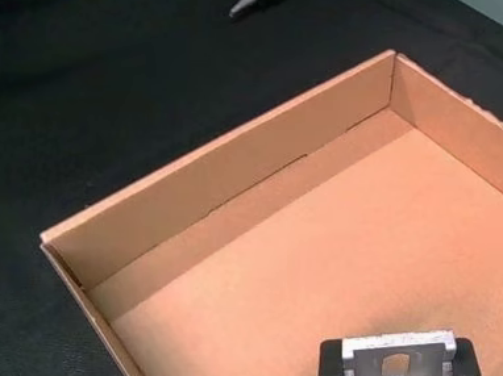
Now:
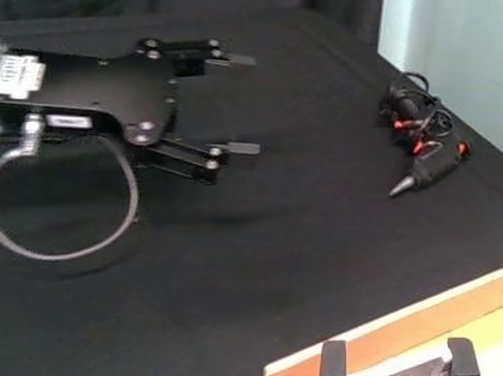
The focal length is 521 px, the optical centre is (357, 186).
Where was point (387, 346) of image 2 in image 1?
[222, 184]
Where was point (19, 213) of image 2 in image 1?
out of view
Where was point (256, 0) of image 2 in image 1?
out of view
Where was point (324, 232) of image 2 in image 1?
[150, 73]
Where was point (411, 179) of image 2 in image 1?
out of view
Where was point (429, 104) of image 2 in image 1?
out of view
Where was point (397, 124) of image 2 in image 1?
out of view
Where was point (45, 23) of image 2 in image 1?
out of view
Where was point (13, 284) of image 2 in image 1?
out of view
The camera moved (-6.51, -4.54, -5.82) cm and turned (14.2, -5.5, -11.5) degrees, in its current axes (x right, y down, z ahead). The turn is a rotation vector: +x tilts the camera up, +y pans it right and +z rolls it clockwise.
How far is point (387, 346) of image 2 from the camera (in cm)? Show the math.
Same point in image 1: (222, 184)
Lens distortion: small
With the camera's turn undone = (222, 184) rotated by (-14.2, 5.5, 11.5) degrees = (262, 291)
Disparity in x = 262 - 387 = -125 px
Pixels from centre = 262 - 357 = -95 px
Depth = (focal length * move right - pixels from centre * move ahead) / disparity = (521 * (-6.51) - (-95) * (-5.82)) / (-125) = (-3391.71 - 552.9) / (-125) = -3944.61 / (-125) = 31.6 cm
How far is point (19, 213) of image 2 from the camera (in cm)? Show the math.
Same point in image 1: out of view, so can't triangulate
Depth by eye ~ 37.8 cm
